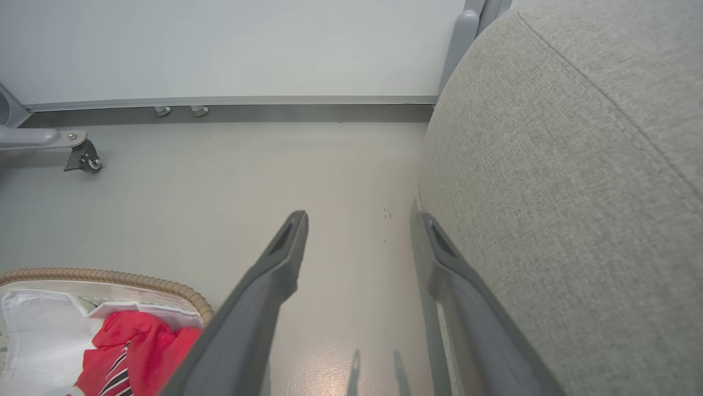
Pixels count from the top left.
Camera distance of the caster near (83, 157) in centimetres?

around 50.5 cm

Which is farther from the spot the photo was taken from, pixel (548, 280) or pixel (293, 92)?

pixel (293, 92)

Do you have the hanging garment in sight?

nope

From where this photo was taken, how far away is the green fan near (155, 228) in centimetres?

no green fan in view

